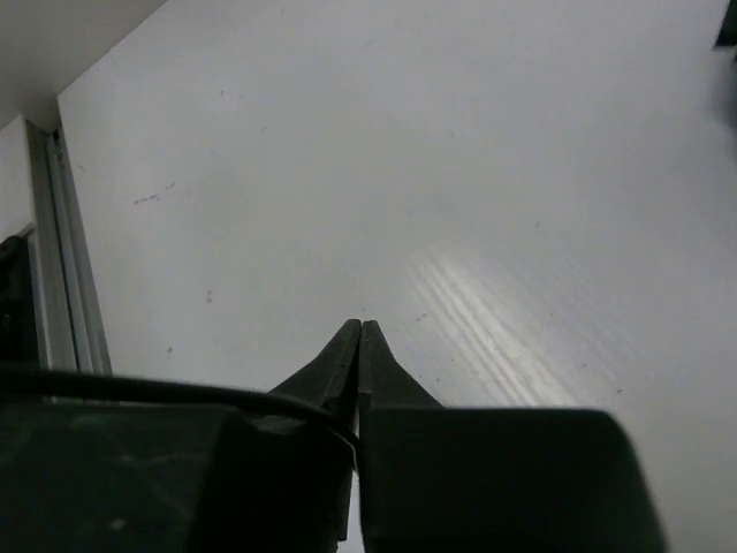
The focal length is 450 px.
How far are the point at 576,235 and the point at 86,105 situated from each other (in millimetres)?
500

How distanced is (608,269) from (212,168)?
27.7cm

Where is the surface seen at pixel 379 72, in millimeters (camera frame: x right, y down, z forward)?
(1, -138, 310)

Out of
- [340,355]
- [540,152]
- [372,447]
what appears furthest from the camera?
[540,152]

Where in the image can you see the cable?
(172, 393)

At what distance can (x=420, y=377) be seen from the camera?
210 millimetres

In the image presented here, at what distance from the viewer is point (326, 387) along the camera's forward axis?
0.089 m

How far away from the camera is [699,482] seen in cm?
15.5

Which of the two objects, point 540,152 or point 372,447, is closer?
point 372,447

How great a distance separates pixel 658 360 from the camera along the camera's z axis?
0.575ft

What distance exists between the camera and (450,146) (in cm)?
25.9

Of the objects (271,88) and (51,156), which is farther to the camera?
(51,156)

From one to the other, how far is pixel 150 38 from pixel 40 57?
11.8cm

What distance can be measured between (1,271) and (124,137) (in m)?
0.153

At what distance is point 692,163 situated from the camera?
201mm

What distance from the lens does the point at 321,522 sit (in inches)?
2.64

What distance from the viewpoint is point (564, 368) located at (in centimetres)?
18.7

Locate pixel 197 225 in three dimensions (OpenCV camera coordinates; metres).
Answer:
(-0.128, -0.034, 0.318)
